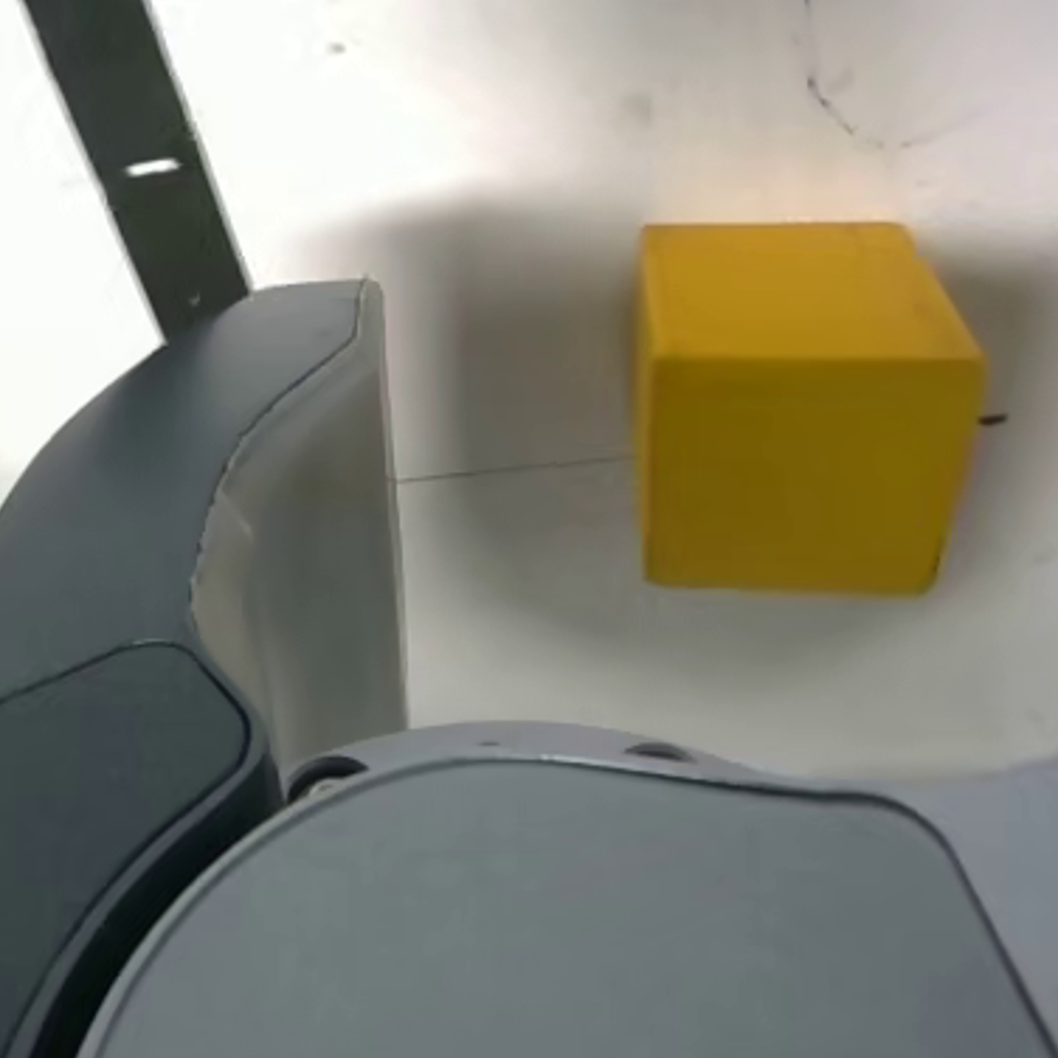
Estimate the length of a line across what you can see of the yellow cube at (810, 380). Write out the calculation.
True size ≈ 5.5 cm
Edges: (810, 223), (810, 592)
Size in pixels = 592 - 223 = 369 px
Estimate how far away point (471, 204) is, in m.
0.175
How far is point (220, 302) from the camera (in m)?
0.192
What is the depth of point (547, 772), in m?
0.060
